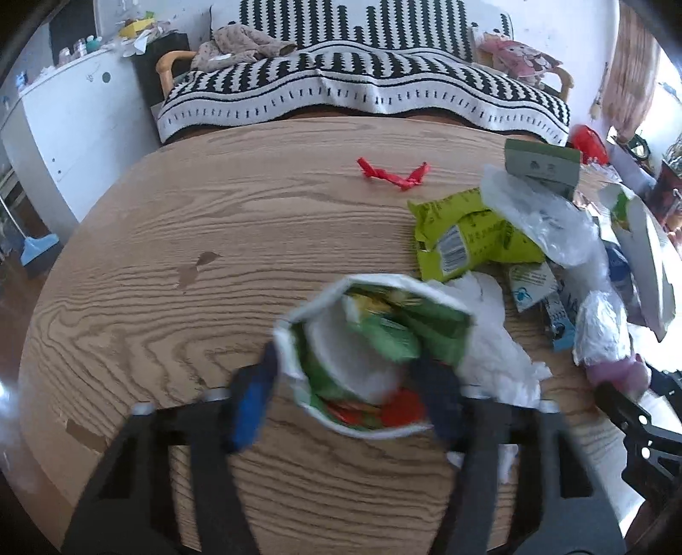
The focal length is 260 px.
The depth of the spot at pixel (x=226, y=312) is 6.4 in.
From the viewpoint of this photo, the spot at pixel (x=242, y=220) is 8.5 in away.
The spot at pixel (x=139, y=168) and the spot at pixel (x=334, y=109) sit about 24.9 in from each other.
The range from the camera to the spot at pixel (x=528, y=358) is 4.3 in.
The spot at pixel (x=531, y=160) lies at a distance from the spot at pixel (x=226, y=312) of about 9.1 in.
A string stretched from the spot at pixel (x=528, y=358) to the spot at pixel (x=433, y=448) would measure 2.8 in.
